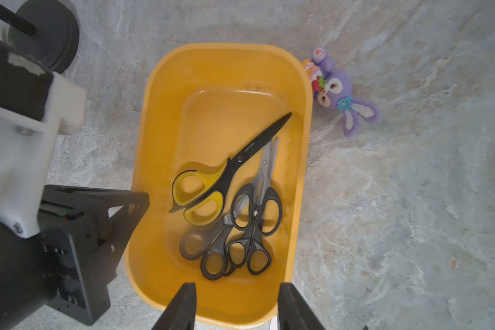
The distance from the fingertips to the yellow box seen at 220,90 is 22.8 cm.
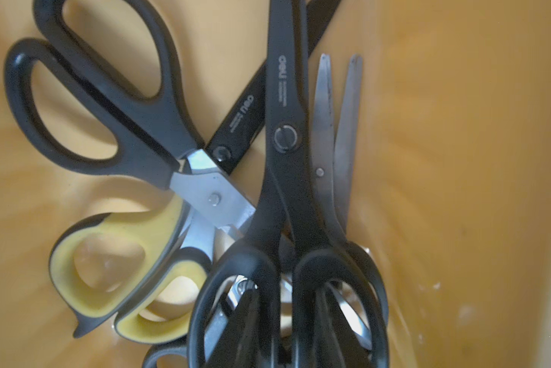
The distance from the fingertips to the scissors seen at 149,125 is 8.1 cm.
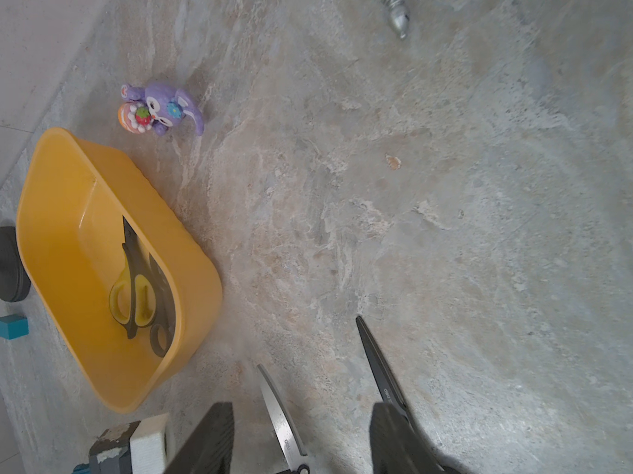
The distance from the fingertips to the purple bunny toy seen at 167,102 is 26.8 cm.
